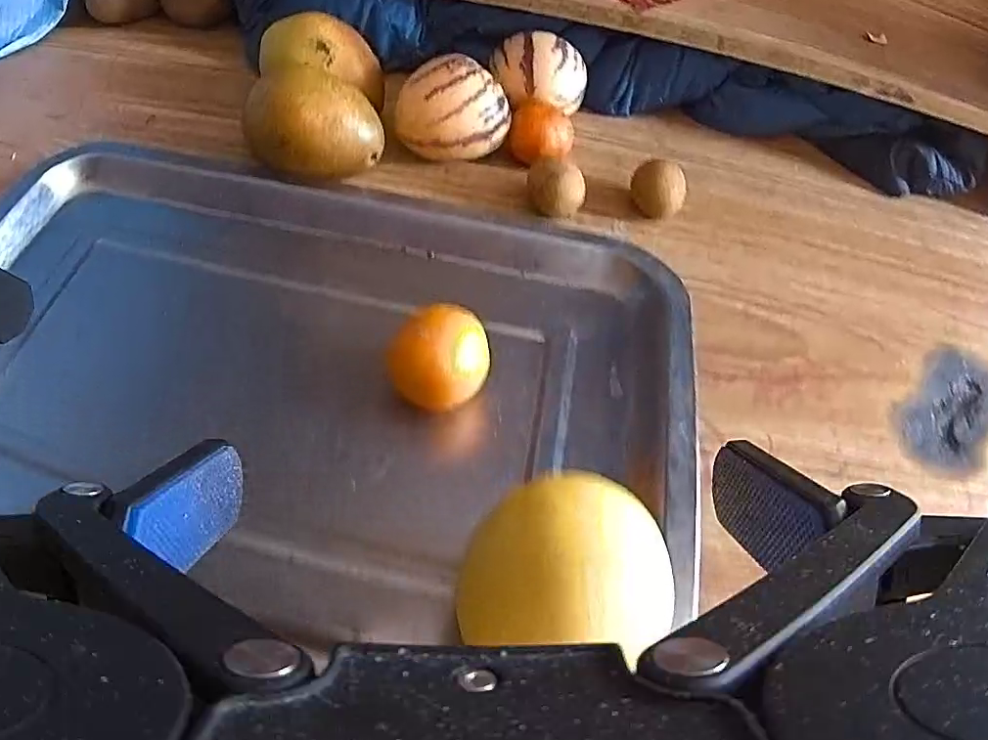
For the small orange @ (436, 359) to end up at the metal tray @ (678, 340), does it shift right or left? right
The metal tray @ (678, 340) remains still. In the picture, must the big yellow fruit @ (565, 560) travel down or up to get to it? up
To place the small orange @ (436, 359) at the big yellow fruit @ (565, 560), would a person move it down or up in the picture? down
Looking at the gripper camera image, is the small orange @ (436, 359) narrower than 6 centimeters? Reply YES or NO. YES
When the metal tray @ (678, 340) is moved over to the big yellow fruit @ (565, 560), does it end up farther from the camera or closer to it? closer
